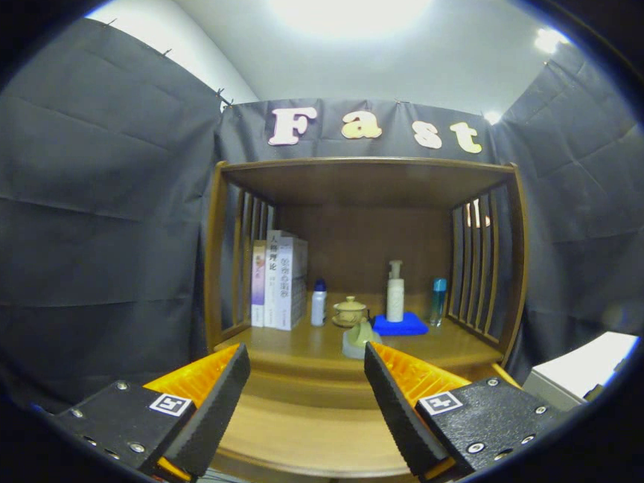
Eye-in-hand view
Along the camera's viewing axis, the cabinet at (x=365, y=170) is 40 cm out.
Along the camera's viewing axis, the thin blue bottle at (x=438, y=301) is 57 cm out.
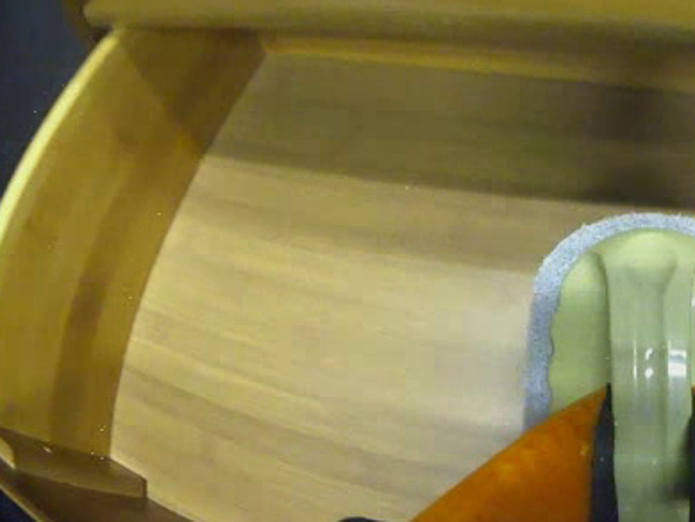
Along the camera's viewing axis, the scrubbing brush at (x=653, y=322) is 13 cm out.
Along the camera's viewing axis, the open drawer at (x=313, y=286) is 29 cm out.
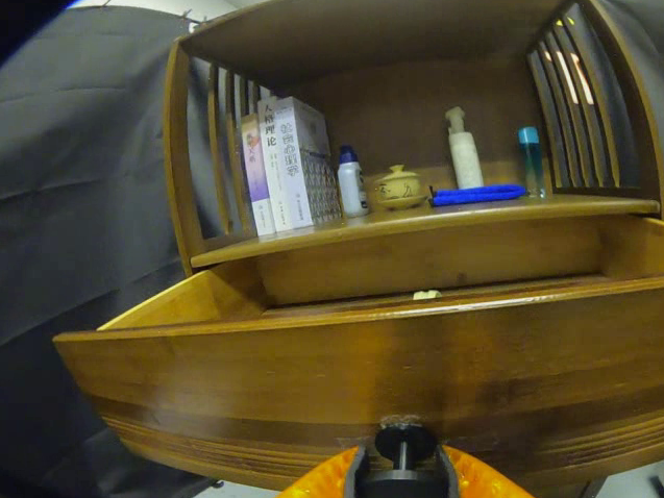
Along the camera's viewing axis, the pump bottle at (x=464, y=151) is 53 cm out.
Along the camera's viewing axis, the teal tube at (x=531, y=159) is 49 cm out.
